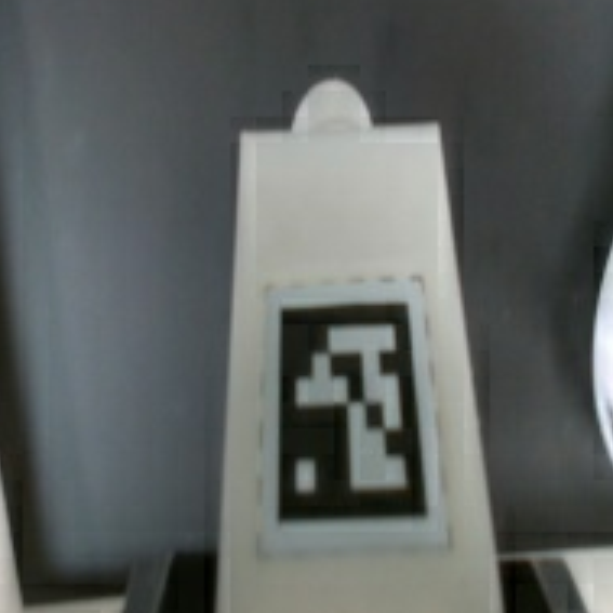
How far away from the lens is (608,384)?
196 millimetres

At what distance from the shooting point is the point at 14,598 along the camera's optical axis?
0.710 feet

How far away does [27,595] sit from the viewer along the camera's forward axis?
218mm

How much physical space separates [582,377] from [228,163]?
0.150 metres

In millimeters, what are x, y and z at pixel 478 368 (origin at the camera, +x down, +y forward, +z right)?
(14, 206, 70)

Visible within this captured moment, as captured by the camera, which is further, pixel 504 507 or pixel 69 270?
pixel 504 507

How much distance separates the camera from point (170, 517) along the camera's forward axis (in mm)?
214

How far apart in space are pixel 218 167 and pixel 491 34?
101mm

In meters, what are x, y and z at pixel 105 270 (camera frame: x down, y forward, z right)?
(-0.007, 0.194, -0.075)

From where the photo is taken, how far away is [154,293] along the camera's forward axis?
19.6 cm

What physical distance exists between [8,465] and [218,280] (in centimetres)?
9.6

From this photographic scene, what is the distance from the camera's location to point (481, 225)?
19.5cm

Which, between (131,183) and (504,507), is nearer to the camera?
(131,183)

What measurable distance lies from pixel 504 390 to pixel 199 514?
5.09 inches

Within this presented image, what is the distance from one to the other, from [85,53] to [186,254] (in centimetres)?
5.1

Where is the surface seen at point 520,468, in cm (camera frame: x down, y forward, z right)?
(3.9, 21.5, 9.0)

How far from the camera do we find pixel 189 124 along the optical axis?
0.607 ft

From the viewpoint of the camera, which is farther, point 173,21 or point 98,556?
point 98,556

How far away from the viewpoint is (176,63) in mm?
181

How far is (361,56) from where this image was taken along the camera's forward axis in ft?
0.599
